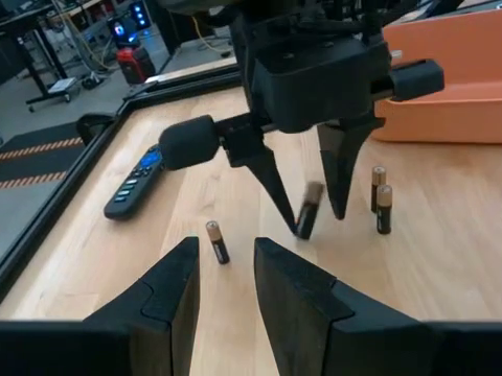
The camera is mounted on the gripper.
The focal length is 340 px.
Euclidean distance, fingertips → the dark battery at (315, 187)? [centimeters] 21.2 centimeters
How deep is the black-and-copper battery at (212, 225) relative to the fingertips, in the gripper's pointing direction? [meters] 0.150 meters
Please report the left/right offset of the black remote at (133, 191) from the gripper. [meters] 0.089 meters to the left
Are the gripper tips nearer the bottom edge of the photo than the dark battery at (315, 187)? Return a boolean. true
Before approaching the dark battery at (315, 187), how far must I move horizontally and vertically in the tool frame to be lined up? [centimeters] 8.9 centimeters to the right, then 4.4 centimeters down
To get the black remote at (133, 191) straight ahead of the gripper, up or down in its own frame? down
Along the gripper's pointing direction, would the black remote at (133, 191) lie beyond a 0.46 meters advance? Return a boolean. false
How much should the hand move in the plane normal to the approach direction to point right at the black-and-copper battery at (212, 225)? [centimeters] 0.2 centimeters to the left, then 6.3 centimeters down
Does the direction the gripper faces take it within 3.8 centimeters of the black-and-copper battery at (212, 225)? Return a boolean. false
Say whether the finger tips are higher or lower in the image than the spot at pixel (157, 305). higher
